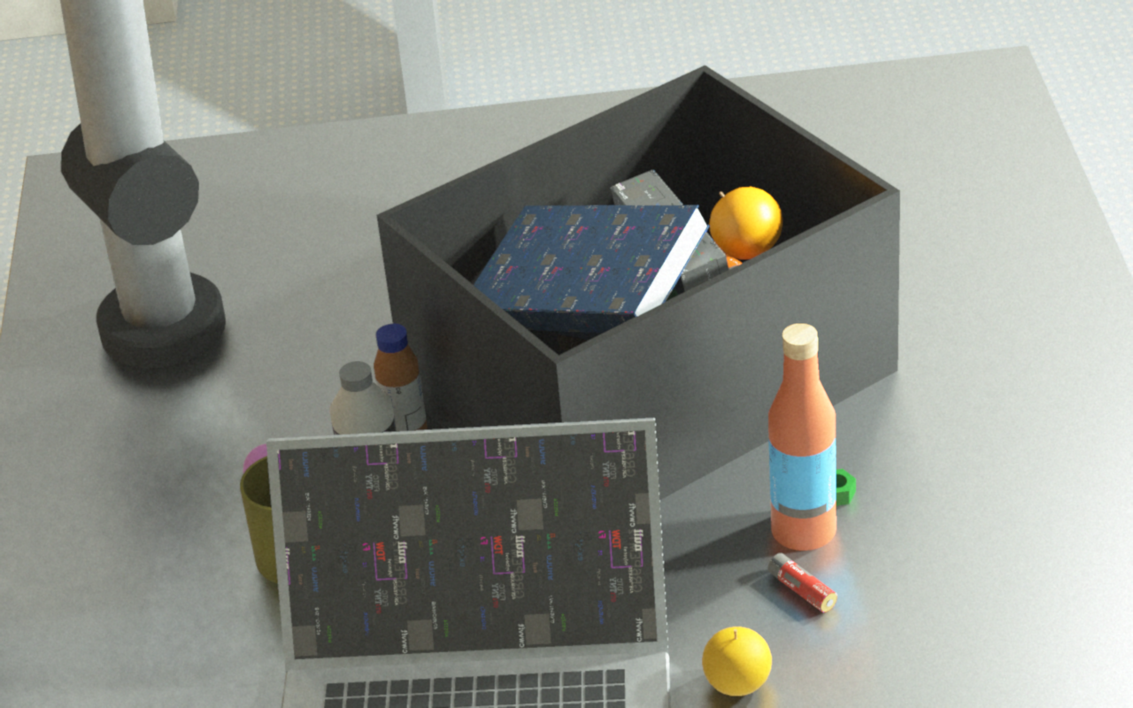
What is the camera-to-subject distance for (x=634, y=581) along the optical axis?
85.40 inches

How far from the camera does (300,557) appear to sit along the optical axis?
217.7 centimetres

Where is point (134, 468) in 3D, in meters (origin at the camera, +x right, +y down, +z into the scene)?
(-0.428, 0.113, 2.446)

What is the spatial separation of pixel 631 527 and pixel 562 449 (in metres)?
0.09

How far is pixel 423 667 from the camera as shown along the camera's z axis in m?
2.19

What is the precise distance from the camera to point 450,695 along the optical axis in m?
2.16

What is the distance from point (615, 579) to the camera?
216.9 cm

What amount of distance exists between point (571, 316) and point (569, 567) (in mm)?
258

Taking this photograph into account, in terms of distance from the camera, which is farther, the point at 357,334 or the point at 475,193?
the point at 357,334

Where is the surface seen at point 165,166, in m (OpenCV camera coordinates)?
(-0.396, -0.185, 2.445)

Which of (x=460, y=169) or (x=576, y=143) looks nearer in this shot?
(x=576, y=143)

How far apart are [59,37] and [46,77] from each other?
0.14 metres

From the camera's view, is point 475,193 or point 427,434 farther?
point 475,193

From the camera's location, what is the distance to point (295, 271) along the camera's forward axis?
268.5cm

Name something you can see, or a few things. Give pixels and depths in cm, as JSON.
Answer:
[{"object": "book", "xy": [589, 264], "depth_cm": 233.4}, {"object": "battery", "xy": [802, 582], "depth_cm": 222.4}]

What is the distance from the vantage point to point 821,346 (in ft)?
7.82

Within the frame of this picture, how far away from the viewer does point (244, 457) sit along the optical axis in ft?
8.03

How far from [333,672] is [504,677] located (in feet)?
0.51
